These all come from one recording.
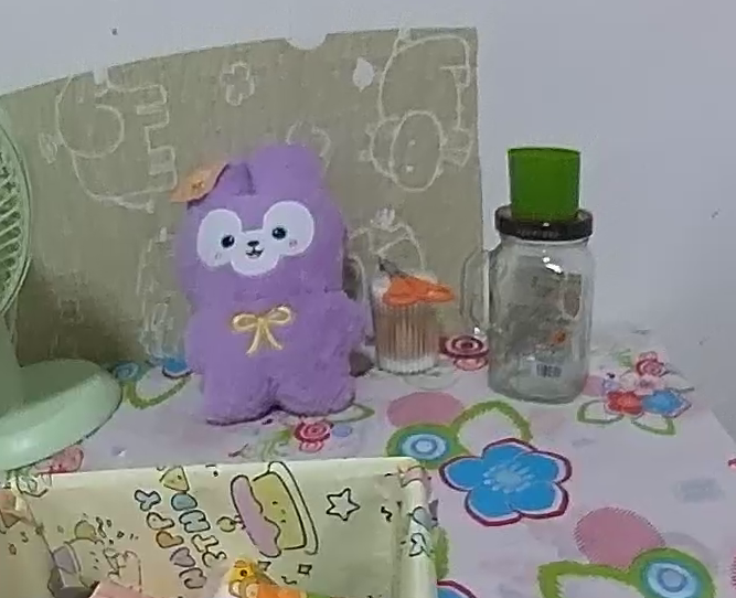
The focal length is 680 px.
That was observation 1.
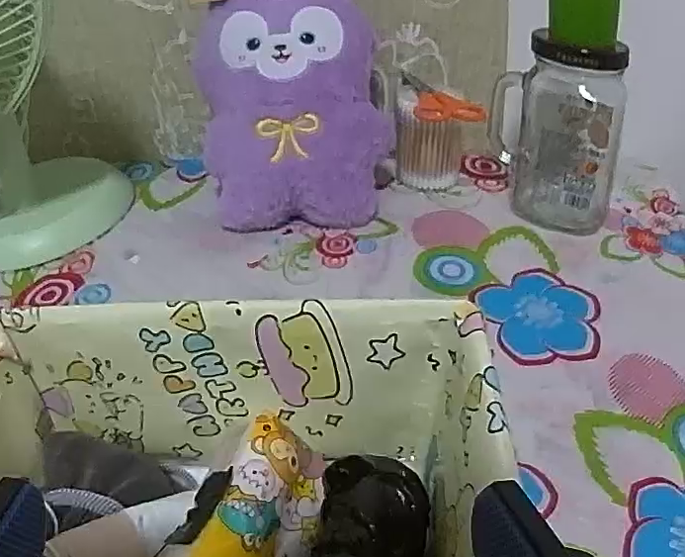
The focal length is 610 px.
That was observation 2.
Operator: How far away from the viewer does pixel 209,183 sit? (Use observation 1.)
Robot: The depth is 21.3 inches.
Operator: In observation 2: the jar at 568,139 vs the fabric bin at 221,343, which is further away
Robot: The jar is the farther one.
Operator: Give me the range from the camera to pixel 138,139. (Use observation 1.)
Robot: 22.5 inches, roughly.
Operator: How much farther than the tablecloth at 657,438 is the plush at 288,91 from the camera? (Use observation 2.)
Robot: About 5.2 inches further away.
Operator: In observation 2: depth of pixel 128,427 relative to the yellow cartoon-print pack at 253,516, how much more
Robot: By about 2.0 inches.
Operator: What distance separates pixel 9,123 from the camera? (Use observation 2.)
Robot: Roughly 16.4 inches.
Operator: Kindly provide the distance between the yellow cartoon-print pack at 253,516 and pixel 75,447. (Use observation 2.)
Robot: Looks like 3.4 inches.
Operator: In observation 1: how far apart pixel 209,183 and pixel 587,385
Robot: Around 13.5 inches.
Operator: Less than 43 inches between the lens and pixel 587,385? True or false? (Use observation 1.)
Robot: true
